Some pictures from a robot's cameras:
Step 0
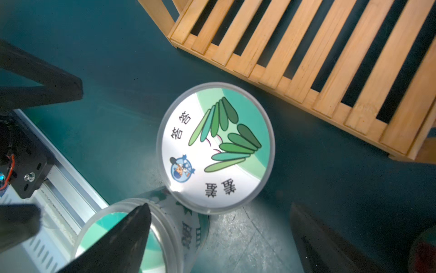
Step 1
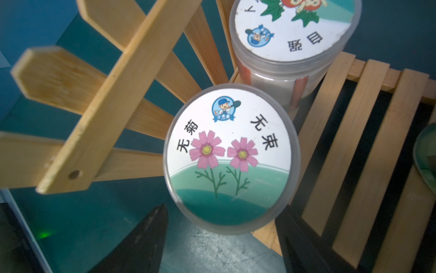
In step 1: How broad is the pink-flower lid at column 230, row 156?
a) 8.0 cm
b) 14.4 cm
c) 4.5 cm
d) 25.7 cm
a) 8.0 cm

